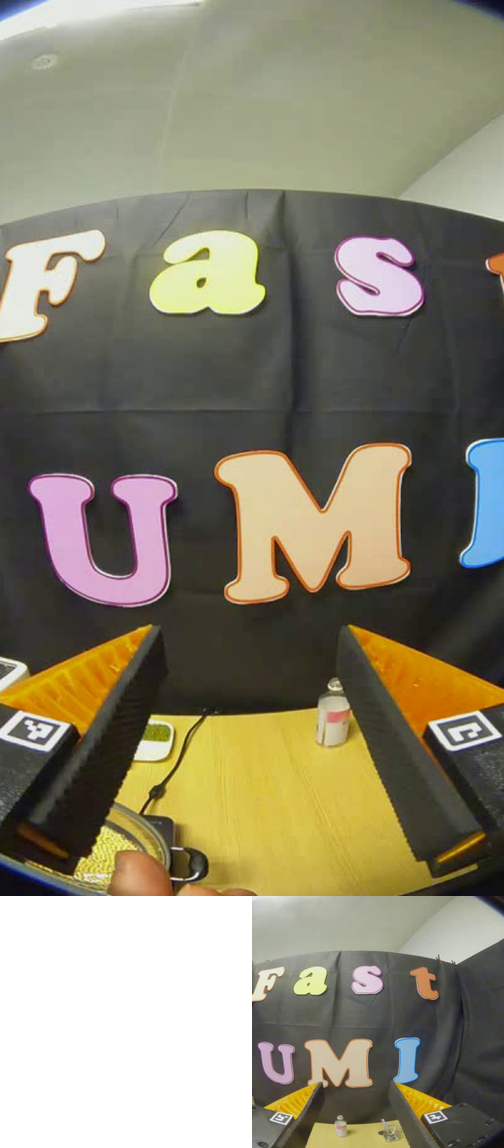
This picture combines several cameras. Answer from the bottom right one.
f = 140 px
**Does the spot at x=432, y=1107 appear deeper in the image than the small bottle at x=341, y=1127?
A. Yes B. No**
B.

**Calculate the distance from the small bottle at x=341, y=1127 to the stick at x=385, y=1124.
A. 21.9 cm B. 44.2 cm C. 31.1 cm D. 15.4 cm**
A.

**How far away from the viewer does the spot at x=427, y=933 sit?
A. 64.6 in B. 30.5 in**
A.

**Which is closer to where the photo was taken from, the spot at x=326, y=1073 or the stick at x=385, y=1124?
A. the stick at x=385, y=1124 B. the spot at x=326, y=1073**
A.

